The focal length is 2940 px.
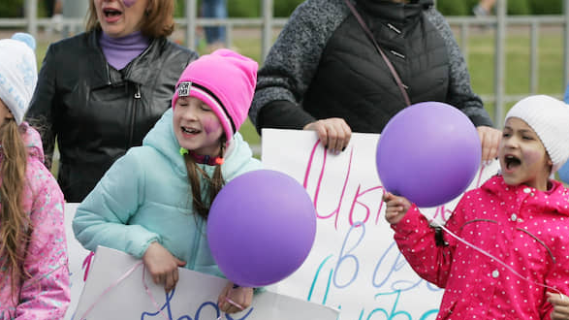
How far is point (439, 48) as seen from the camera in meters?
10.0

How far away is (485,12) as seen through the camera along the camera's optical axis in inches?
1348

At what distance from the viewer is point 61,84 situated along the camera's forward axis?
9507 millimetres

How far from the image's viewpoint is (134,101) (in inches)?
375

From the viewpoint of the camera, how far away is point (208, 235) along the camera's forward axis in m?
7.91

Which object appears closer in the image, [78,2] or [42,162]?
[42,162]

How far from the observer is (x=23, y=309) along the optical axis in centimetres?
779

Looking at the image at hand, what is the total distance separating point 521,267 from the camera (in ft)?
26.9

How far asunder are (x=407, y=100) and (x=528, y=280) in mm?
1753

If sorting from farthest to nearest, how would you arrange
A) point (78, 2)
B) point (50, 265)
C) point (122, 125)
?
point (78, 2) → point (122, 125) → point (50, 265)

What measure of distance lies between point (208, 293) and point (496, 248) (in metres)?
0.85

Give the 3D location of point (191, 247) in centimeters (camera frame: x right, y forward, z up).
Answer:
(-26, 838, -25)

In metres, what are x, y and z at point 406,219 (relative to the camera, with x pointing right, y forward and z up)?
(0.34, 8.29, -0.17)

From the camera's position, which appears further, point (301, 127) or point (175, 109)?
point (301, 127)

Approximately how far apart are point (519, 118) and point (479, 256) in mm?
408

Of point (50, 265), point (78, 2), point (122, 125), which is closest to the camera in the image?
point (50, 265)

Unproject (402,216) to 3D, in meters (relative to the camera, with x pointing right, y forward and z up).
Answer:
(0.33, 8.26, -0.16)

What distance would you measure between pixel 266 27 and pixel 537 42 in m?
3.72

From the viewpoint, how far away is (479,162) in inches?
331

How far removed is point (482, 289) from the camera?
822cm

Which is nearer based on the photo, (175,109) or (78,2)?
(175,109)

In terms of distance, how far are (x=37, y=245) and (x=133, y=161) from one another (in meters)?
0.47

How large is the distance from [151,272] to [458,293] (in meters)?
0.87
